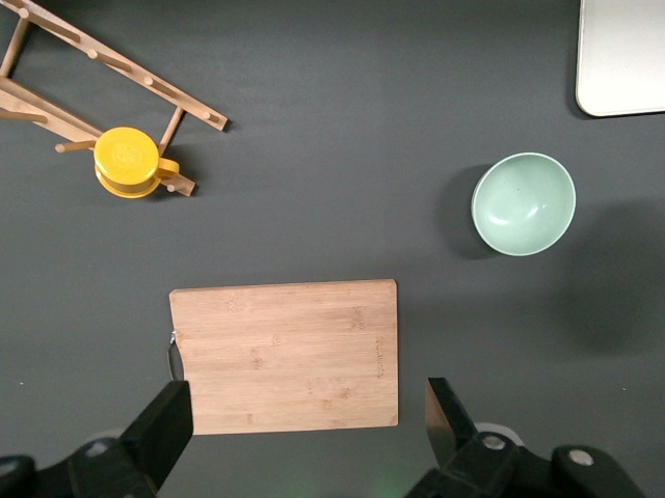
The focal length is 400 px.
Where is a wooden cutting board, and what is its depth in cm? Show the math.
Position in the image: (292, 357)
Opposite edges: (183, 362), (396, 352)
Span in the image = sqrt((396 - 183)^2 + (362 - 352)^2) = 213 px
Actual span: about 32.4 cm
Depth = focal length * actual span / span in the image = 400 * 32.4 / 213 = 60.8 cm
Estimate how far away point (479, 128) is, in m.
0.55
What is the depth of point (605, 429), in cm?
65.2
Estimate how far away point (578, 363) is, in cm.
62.6
